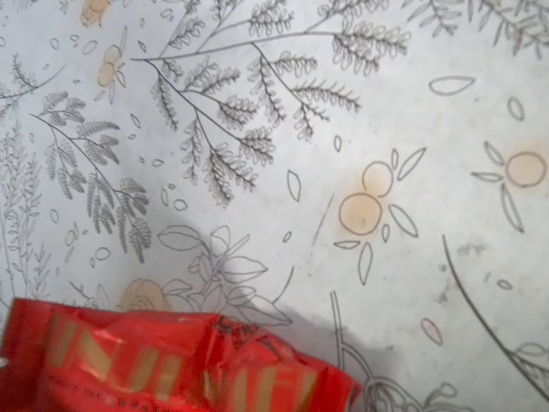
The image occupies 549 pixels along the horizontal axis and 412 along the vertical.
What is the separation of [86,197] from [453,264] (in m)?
0.15

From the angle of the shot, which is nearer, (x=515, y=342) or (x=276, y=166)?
(x=515, y=342)

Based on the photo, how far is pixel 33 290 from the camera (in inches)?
7.63

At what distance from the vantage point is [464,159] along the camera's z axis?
0.322 feet

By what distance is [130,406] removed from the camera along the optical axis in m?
0.10

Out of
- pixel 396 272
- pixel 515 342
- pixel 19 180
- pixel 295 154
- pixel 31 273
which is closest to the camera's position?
pixel 515 342

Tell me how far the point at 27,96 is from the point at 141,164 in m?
0.10

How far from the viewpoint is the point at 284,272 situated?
121 mm

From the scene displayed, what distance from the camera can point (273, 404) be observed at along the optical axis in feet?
0.29

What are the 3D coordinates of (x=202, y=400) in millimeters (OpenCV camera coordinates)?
(-17, 44, 98)

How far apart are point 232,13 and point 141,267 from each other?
0.300 feet

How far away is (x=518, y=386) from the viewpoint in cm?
7.8

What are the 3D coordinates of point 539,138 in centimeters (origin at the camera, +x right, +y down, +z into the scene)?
(6.2, -1.5, 8.9)

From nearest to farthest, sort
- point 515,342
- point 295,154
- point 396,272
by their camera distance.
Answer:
1. point 515,342
2. point 396,272
3. point 295,154

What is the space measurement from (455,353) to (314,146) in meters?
0.07

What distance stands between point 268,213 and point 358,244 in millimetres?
32

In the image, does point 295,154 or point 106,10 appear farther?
point 106,10

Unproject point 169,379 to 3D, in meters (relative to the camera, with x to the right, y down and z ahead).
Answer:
(-0.025, 0.039, 0.099)

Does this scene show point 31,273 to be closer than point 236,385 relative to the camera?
No

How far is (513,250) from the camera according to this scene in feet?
0.28

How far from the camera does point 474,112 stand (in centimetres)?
9.9

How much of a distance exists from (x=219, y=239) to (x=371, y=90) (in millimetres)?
64

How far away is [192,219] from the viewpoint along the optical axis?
148 millimetres
